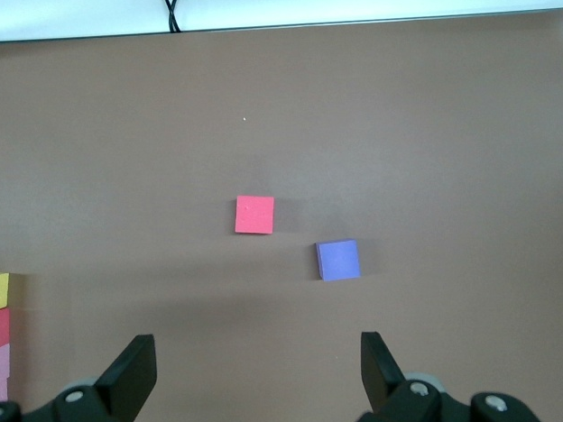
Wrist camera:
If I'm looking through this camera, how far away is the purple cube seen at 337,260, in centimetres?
~55.8 cm

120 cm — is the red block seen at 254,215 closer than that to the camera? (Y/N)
Y

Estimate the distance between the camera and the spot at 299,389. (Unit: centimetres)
~61.1 cm

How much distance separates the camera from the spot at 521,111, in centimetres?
~62.3 cm

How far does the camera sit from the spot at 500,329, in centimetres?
~61.4 cm

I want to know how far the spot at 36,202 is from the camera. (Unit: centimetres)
~61.7 cm

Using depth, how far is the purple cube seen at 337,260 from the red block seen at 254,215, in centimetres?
~15.0 cm

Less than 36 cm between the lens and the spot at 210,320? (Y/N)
N

